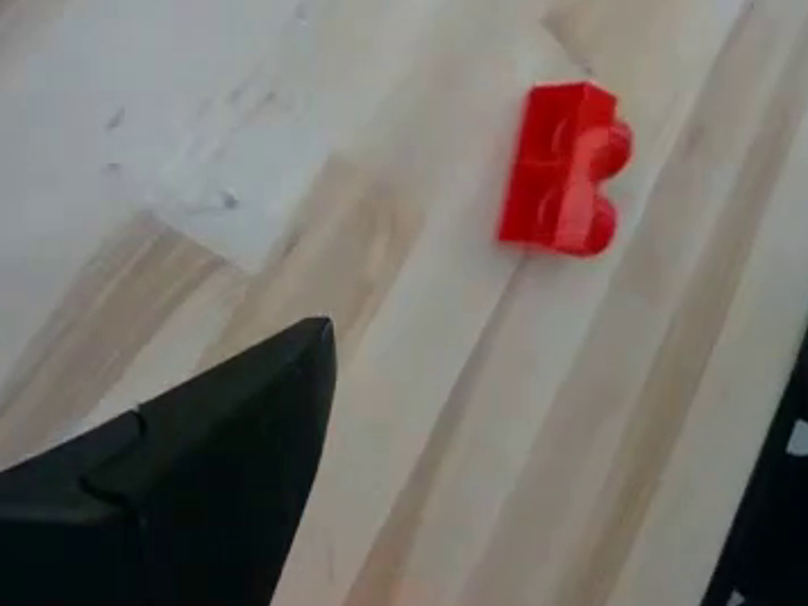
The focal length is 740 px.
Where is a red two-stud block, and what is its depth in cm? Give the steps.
Position in the image: (573, 153)
Endpoints: (552, 251), (586, 82)
Size in the image = sqrt((586 - 552)**2 + (251 - 82)**2) = 172 px
Actual size ~ 6.3 cm
Depth = focal length * actual size / size in the image = 740 * 6.3 / 172 = 27.1 cm
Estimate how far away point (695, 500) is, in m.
0.354
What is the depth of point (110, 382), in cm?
21.3
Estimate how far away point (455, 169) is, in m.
0.274
